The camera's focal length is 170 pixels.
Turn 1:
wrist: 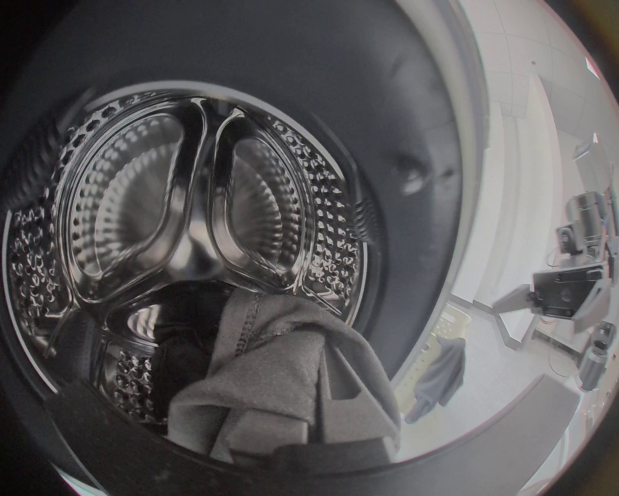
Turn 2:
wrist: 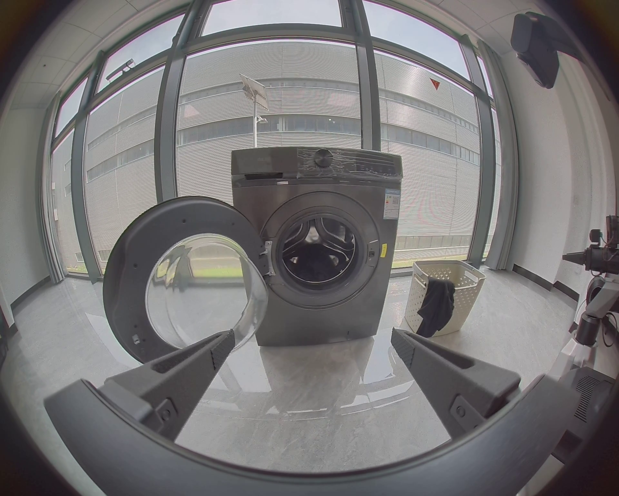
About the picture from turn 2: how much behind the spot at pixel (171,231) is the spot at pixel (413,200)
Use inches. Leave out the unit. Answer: 37.1
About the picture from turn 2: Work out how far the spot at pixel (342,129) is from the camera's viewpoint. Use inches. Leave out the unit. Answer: 40.8
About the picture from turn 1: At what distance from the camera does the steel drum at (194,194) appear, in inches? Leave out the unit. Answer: 8.5
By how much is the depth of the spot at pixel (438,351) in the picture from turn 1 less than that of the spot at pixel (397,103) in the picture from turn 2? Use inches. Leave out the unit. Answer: 24.9
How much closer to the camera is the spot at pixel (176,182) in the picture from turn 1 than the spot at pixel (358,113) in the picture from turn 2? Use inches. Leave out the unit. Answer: 31.9
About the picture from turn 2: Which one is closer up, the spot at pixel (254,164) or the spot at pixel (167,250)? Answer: spot at pixel (167,250)
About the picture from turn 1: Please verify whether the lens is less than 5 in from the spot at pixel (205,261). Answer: no
